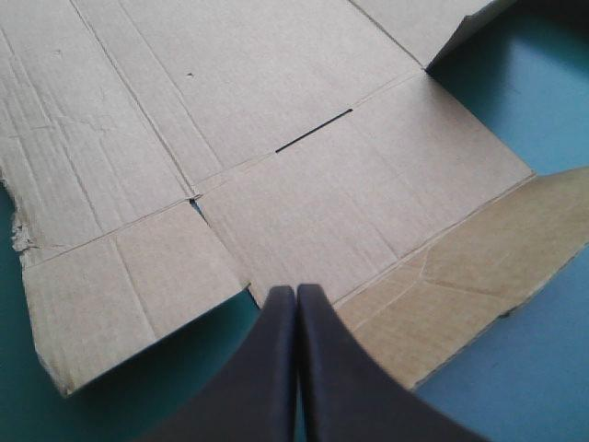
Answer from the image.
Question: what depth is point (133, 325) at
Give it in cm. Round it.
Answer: 22 centimeters

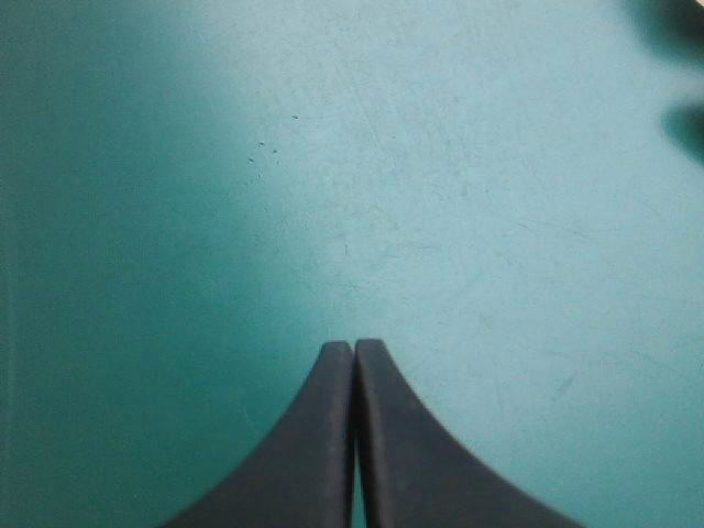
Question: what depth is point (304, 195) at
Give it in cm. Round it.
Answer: 35 centimeters

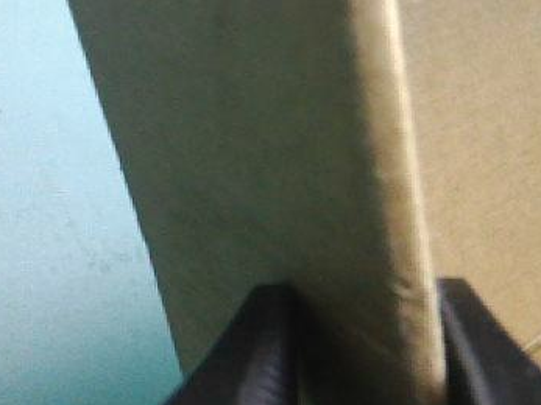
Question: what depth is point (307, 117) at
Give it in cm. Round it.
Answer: 9 centimeters

